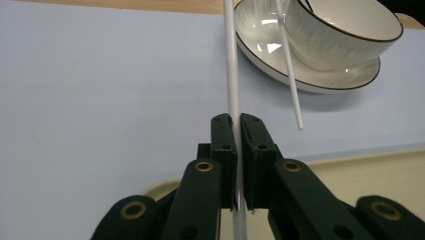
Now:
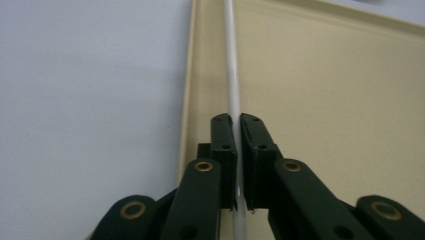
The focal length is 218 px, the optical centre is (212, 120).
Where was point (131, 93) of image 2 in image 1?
out of view
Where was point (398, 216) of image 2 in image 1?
on the gripper
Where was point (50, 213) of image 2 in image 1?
out of view
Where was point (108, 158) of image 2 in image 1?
out of view
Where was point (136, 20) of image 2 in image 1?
out of view
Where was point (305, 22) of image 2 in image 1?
hidden
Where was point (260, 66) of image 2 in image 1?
out of view
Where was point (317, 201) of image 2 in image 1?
on the gripper
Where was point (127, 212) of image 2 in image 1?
on the gripper
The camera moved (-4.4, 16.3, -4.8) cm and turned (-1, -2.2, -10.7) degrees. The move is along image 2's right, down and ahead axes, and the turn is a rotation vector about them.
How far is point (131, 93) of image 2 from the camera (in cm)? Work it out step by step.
In image 1: out of view, so can't triangulate
Depth ≈ 12.6 cm
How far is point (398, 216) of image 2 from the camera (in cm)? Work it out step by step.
In image 1: it moves with the camera, so can't triangulate
Depth ≈ 5.2 cm
